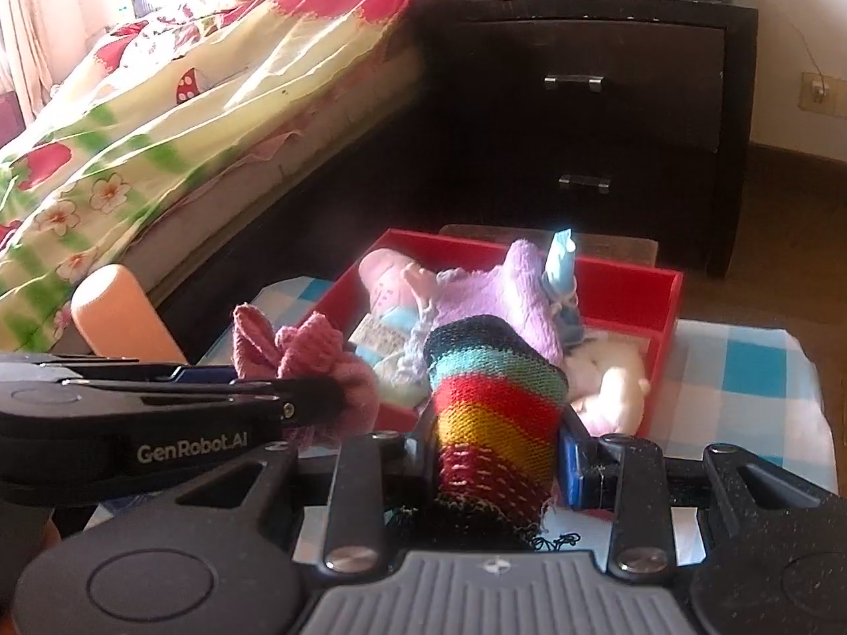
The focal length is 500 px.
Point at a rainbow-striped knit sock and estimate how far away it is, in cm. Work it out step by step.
Location: (497, 392)
Opposite edges: (438, 436), (558, 425)
Size in pixels = √((558 − 438)² + (436 − 425)²) = 121 px
Actual size ≈ 2.9 cm
Distance from the camera = focal length × actual size ÷ size in pixels = 500 × 2.9 ÷ 121 = 12.0 cm
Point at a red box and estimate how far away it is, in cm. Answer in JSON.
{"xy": [619, 296], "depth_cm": 40.8}
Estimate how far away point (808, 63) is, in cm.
82.1
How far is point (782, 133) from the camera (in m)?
0.95
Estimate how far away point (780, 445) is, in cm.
31.0
